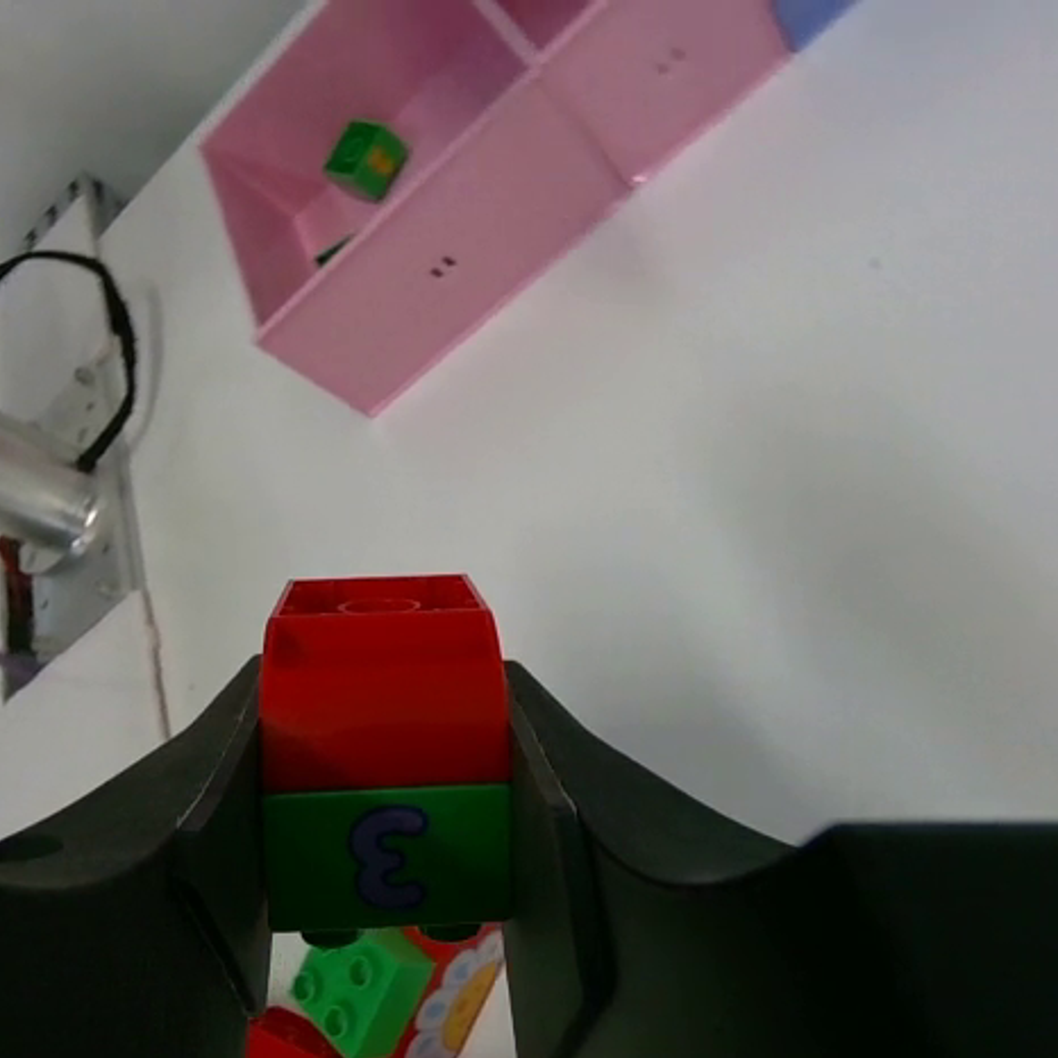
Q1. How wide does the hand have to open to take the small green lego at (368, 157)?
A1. approx. 3.4cm

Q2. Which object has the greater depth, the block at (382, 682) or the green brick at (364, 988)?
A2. the green brick

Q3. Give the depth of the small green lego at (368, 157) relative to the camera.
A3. approx. 44.3cm

